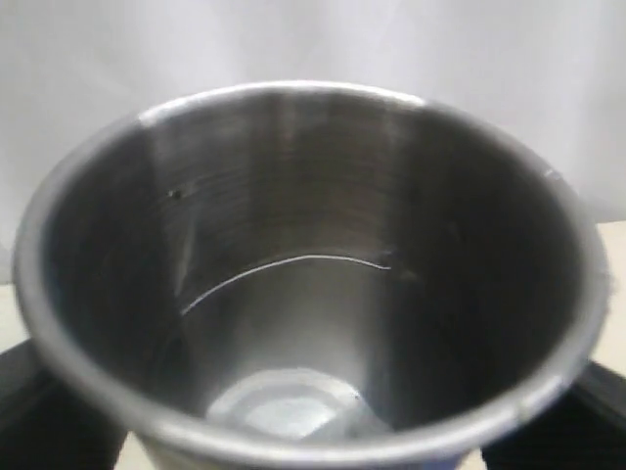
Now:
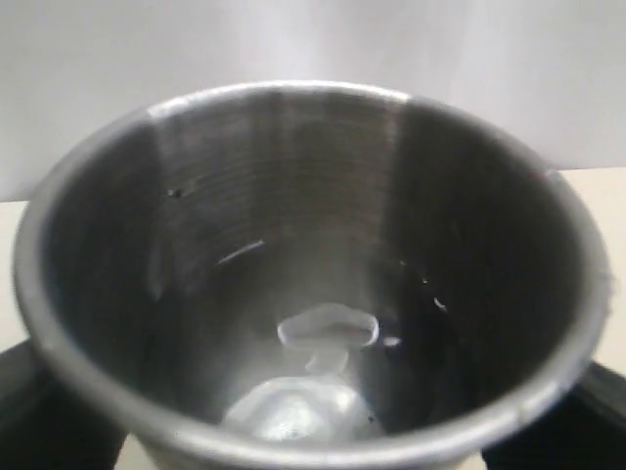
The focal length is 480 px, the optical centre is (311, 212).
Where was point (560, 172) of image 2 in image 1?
hidden
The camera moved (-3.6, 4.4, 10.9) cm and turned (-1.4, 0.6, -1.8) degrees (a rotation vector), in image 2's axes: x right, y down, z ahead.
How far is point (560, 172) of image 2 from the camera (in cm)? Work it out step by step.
In image 1: hidden, so can't triangulate
Depth ~ 32.9 cm
